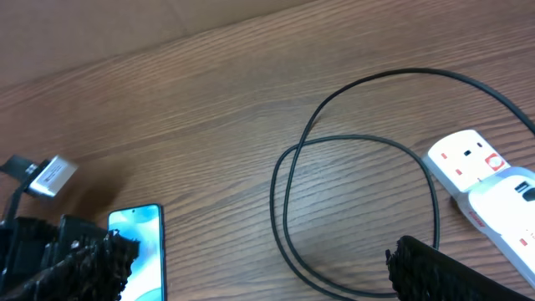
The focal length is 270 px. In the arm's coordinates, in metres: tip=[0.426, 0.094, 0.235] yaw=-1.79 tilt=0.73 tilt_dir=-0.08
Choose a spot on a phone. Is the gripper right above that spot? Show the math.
Phone: at (136, 221)
Spot straight below the gripper: (291, 237)
Error right in the image ≈ -0.200 m
Error up in the image ≈ 0.018 m
Image right, in the arm's axes = (cos(yaw), sin(yaw)) = (cos(-1.79), sin(-1.79)) = (-0.217, -0.976)
Image up, in the arm's axes = (-sin(yaw), cos(yaw)) = (0.976, -0.217)
Move = error right · image right + error up · image up = -0.200 · (-0.217, -0.976) + 0.018 · (0.976, -0.217) = (0.061, 0.191) m
Goal = tip + move = (0.426, 0.094) + (0.061, 0.191) = (0.487, 0.285) m
Length of the move = √(0.061² + 0.191²) = 0.201 m
Lined up (within 0.02 m)? 0.201 ≥ 0.02, so no
